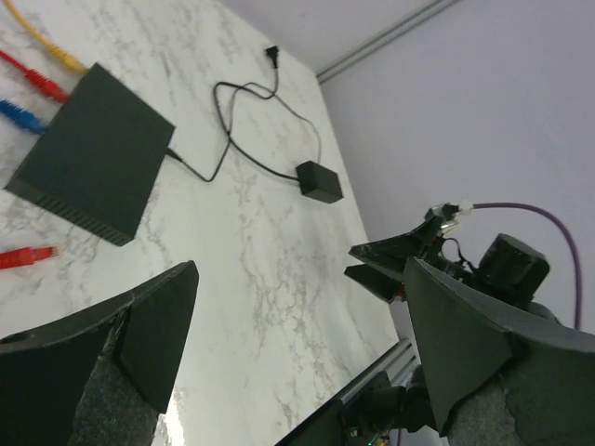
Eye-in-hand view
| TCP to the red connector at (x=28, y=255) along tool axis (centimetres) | 7.1 |
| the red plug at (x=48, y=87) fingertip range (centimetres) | 31.2 |
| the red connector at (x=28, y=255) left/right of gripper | left |
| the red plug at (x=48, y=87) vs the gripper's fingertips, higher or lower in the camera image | higher |
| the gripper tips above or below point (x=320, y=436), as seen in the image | above |
